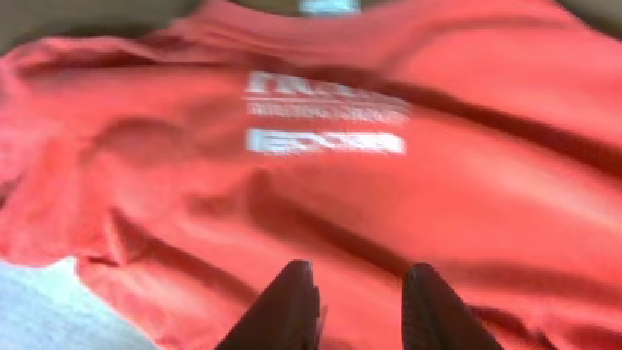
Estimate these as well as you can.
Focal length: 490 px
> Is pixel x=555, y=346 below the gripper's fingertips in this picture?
Yes
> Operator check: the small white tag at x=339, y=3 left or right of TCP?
Left
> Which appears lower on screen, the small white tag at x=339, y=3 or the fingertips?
The fingertips
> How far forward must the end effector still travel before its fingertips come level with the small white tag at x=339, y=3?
9.6in
